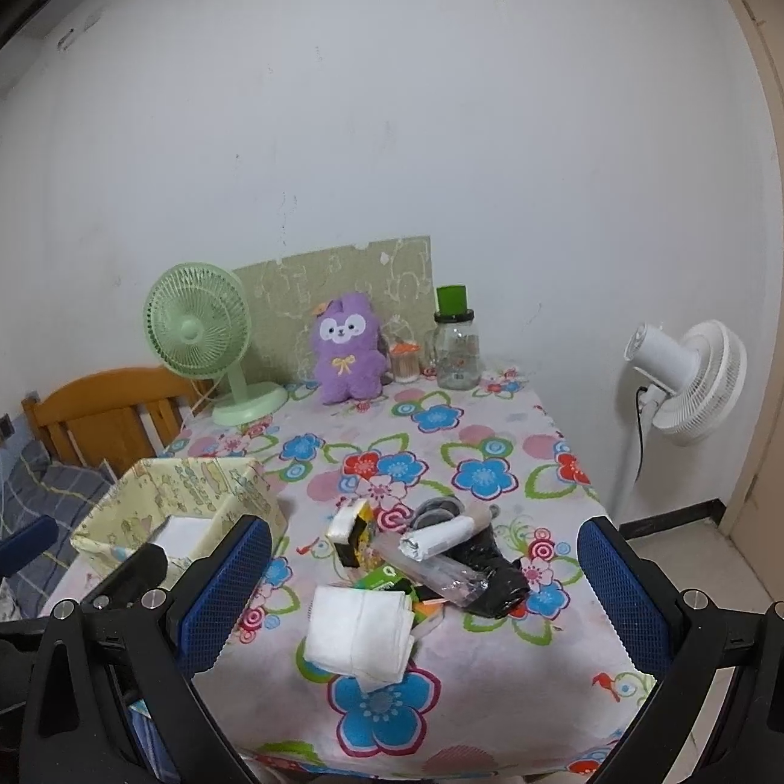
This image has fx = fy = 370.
compared to the purple plush toy, the yellow cartoon-print fabric box at pixel (x=216, y=488) is more to the left in this shot.
Considering only the image's vertical axis, the way the yellow cartoon-print fabric box at pixel (x=216, y=488) lies from the purple plush toy is down.
Pushing the purple plush toy to the yellow cartoon-print fabric box at pixel (x=216, y=488) moves it, in depth from the camera, closer
